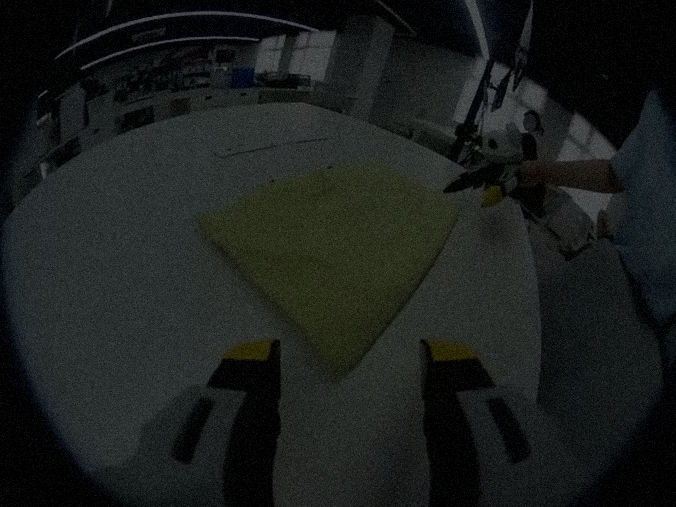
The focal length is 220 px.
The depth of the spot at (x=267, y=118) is 23.3 in.
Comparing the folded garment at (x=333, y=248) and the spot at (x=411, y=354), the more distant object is the folded garment at (x=333, y=248).
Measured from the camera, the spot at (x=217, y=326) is 5.2 in away.
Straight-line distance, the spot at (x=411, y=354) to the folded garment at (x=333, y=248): 4.7 in.
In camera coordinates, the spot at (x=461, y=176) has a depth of 15.6 in.
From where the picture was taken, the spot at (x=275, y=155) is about 14.4 in away.
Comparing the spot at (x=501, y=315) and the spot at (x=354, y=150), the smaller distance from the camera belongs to the spot at (x=501, y=315).
